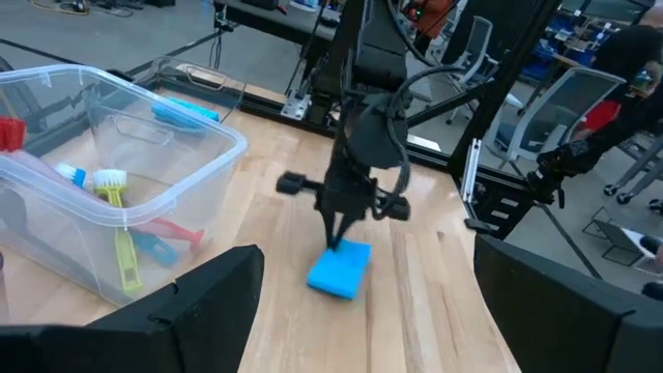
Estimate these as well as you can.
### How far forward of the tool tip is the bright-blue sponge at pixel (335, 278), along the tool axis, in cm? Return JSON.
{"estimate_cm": 27}

